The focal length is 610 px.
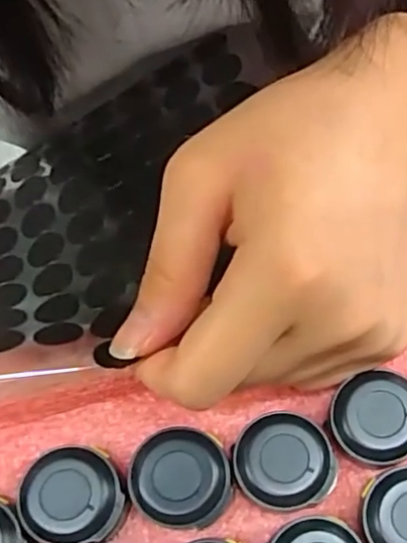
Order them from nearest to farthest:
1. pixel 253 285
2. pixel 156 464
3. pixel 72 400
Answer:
pixel 253 285
pixel 156 464
pixel 72 400

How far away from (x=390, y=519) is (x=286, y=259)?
0.263 feet

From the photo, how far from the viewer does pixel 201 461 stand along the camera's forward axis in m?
0.169

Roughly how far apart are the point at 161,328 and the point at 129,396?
0.132 ft

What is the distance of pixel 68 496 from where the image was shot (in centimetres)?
17.0

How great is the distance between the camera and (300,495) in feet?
0.538

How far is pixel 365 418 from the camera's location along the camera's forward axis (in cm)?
17.0

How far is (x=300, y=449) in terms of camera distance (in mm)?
168

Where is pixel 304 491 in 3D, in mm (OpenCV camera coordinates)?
(29, 63, 164)

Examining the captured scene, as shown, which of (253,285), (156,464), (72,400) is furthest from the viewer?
(72,400)

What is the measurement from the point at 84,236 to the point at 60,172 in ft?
0.118

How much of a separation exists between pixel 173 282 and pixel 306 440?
5.9 cm

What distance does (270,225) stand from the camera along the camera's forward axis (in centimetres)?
14.2

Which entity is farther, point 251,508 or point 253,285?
point 251,508

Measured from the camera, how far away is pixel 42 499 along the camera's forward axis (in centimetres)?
17.0

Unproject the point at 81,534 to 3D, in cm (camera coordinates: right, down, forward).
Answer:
(-3.5, 7.5, 16.6)

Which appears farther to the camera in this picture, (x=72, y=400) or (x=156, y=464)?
(x=72, y=400)

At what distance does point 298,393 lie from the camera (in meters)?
0.188

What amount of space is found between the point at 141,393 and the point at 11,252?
0.228ft

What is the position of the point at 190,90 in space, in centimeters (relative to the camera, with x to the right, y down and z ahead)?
(-0.3, -5.8, 22.4)

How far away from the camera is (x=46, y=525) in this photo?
16.7 cm

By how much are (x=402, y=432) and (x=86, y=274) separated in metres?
0.109
